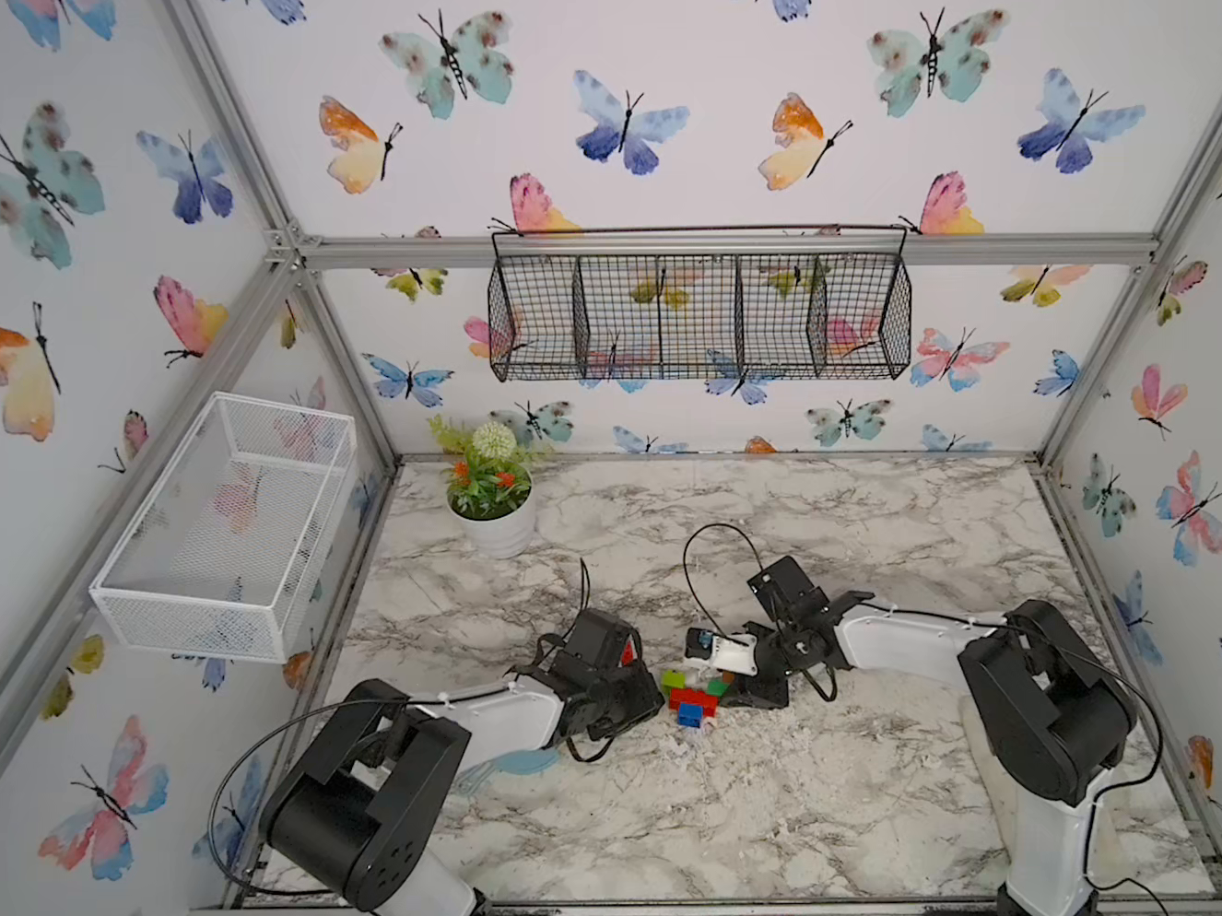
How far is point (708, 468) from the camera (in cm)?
122.0
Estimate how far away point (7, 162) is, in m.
0.60
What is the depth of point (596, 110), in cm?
84.1
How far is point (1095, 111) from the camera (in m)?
0.84
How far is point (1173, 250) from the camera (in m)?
0.94
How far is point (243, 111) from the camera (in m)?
0.83
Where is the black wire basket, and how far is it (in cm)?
(710, 300), 99.0 cm
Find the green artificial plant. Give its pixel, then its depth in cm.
(488, 475), 98.8 cm
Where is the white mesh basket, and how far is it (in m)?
(237, 530), 0.884 m
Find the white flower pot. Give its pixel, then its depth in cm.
(499, 535), 104.6 cm
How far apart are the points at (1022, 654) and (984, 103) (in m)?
0.67
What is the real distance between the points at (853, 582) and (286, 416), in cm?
79.1
